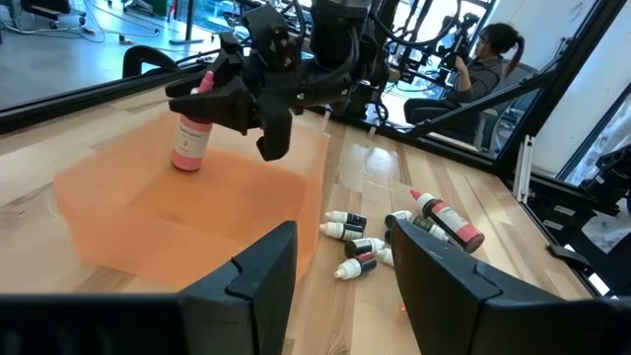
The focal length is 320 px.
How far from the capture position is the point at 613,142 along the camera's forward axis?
222.1 cm

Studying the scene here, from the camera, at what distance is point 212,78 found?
1.134 feet

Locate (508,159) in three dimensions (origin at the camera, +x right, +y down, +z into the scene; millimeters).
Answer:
(422, -48, 702)

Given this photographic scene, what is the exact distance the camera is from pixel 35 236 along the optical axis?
247 millimetres

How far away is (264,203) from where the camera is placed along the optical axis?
37.5 centimetres

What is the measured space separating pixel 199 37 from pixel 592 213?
14.360 ft

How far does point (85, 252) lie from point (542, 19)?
4164 millimetres

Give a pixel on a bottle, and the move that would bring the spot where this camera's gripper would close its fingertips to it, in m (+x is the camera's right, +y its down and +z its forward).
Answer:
(190, 138), offset (-0.151, -0.066, 0.243)

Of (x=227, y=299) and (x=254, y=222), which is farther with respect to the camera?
(x=254, y=222)

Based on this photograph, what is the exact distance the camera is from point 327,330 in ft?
0.834

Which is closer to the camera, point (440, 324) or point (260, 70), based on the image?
point (440, 324)

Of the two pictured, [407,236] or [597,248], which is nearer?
[407,236]

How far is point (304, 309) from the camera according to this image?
265 millimetres

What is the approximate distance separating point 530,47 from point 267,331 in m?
4.164

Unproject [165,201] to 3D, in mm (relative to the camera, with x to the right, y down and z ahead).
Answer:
(-156, 21, 325)

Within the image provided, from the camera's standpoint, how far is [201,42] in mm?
3926

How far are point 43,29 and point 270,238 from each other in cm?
421.5

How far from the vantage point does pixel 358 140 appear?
2.156 feet
